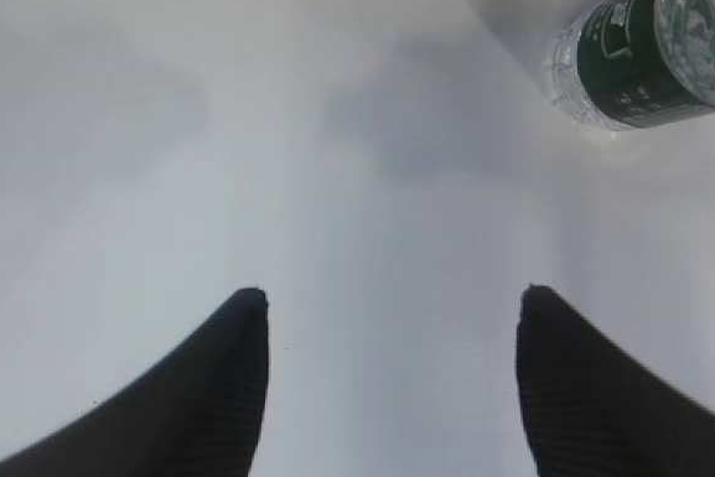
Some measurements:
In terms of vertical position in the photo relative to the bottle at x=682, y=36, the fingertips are further down.
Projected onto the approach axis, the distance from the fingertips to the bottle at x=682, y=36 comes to 0.09 metres.
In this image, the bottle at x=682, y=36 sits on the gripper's right.
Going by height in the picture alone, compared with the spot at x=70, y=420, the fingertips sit higher.
